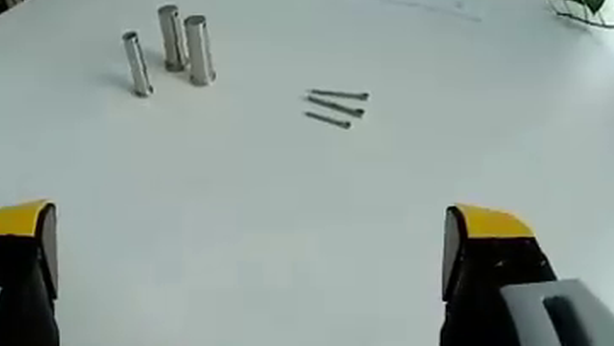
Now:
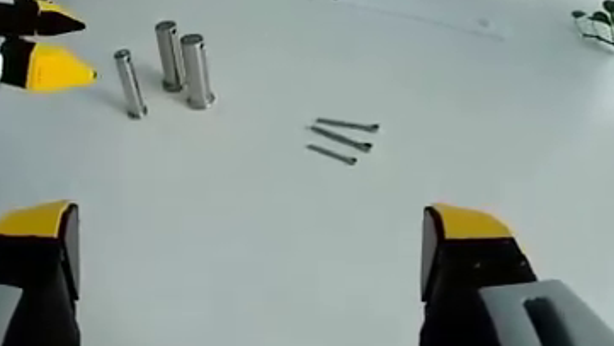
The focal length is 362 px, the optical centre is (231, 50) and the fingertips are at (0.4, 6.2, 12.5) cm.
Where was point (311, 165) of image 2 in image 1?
[308, 132]
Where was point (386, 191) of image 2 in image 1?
[380, 155]
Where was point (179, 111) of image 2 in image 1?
[182, 89]
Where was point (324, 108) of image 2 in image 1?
[316, 81]
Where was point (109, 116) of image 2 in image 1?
[115, 96]
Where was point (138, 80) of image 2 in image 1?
[145, 61]
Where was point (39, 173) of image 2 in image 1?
[51, 155]
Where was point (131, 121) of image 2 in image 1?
[137, 100]
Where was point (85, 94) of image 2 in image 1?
[90, 75]
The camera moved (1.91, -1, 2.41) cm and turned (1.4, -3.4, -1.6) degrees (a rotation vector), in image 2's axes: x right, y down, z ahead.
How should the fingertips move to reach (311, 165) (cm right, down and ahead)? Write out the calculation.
Same point in image 1: (308, 132)
Lens distortion: too large to triangulate
Depth ≈ 24.8 cm
Right of the camera ≈ 5.8 cm
Down from the camera ≈ 8.3 cm
Offset = (right, down, depth) − fingertips = (5.8, 8.3, 24.8) − (0.4, 6.2, 12.5) = (5.4, 2.1, 12.3) cm
Between the fingers? no
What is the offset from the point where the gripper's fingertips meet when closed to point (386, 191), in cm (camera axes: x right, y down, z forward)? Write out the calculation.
Same point in image 1: (380, 155)
Lens distortion: too large to triangulate
Depth ≈ 21.8 cm
Right of the camera ≈ 10.7 cm
Down from the camera ≈ 9.6 cm
Offset = (right, down, depth) − fingertips = (10.7, 9.6, 21.8) − (0.4, 6.2, 12.5) = (10.3, 3.4, 9.3) cm
Between the fingers? no
